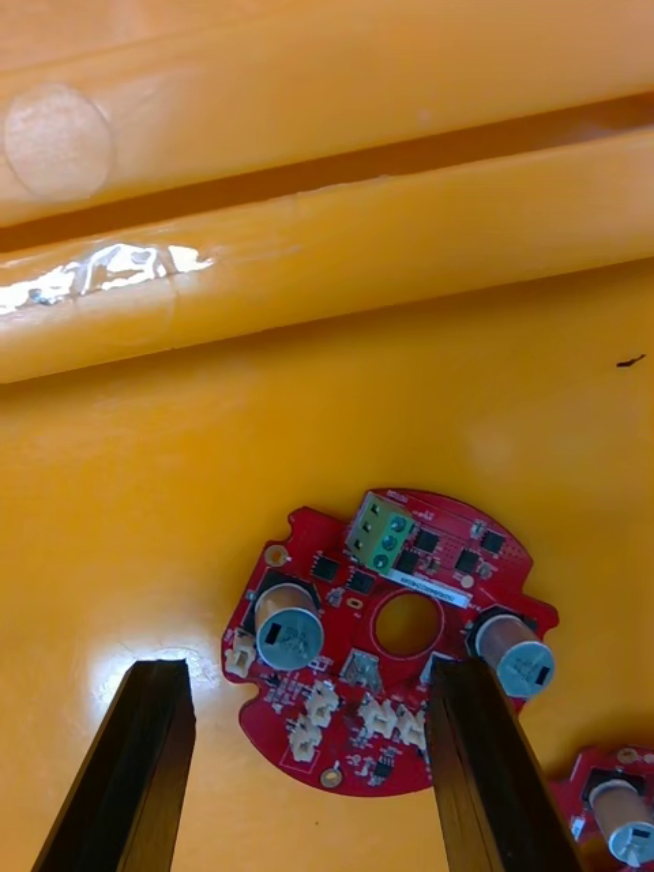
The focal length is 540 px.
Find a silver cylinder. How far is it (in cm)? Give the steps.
Pixel: (286, 628)
Endpoints: (289, 583), (289, 669)
Span in pixels = 669 − 583 = 86 px
Actual span ≈ 2.0 cm
Depth = focal length × actual span ÷ span in pixels = 540 × 2.0 ÷ 86 = 12.6 cm
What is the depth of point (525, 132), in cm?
6.2
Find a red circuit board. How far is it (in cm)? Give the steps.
Pixel: (346, 619)
Endpoints: (271, 761), (471, 507)
Span in pixels = √((471 − 271)² + (761 − 507)²) = 323 px
Actual span ≈ 8.9 cm
Depth = focal length × actual span ÷ span in pixels = 540 × 8.9 ÷ 323 = 14.9 cm
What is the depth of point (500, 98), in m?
0.061
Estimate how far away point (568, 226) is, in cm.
6.5
